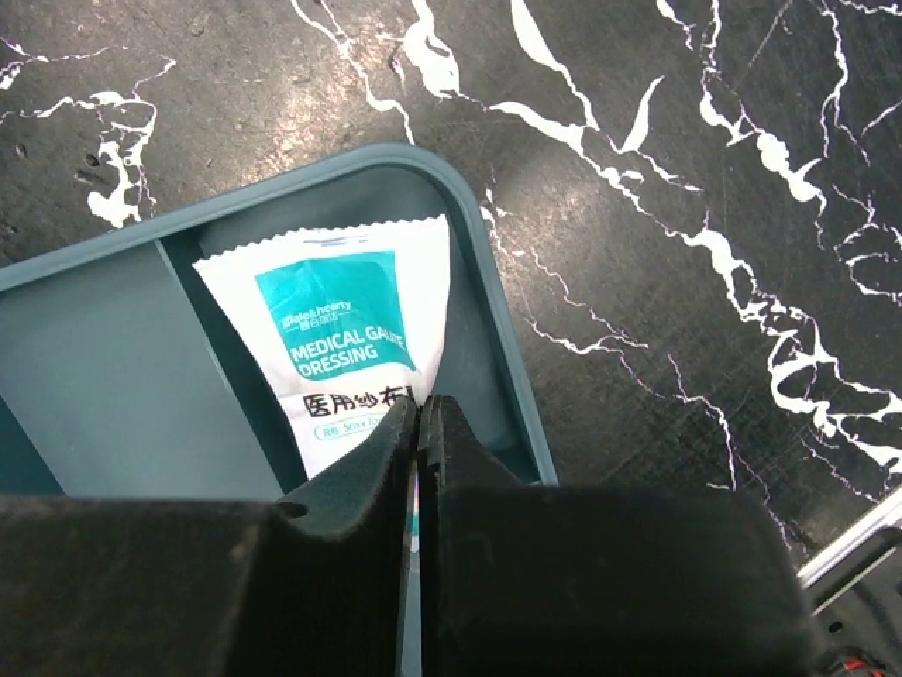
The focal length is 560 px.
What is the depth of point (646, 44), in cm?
16.0
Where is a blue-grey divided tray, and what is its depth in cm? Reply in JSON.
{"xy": [136, 395], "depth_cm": 17.1}
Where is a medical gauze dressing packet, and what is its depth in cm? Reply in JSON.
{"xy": [336, 310], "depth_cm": 13.6}
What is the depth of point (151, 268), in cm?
16.0
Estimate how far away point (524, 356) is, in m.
0.18
